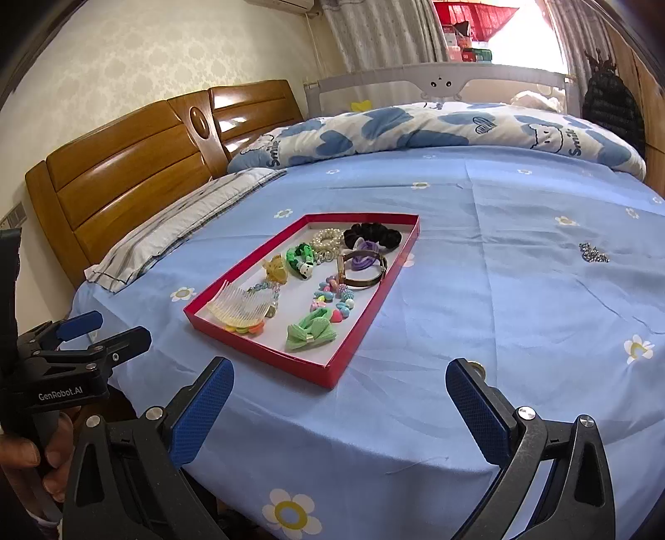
Q: How far is the green bow clip near [312, 330] from me, looking through this camera?
A: 0.228 metres
Q: 0.029 metres wide hole, the green bow clip near [312, 330] pass or not
A: nope
Q: Which of the red tray near [326, 376] and the red-rimmed white tray near [296, 302] is at the greater distance from the camera?
A: the red-rimmed white tray
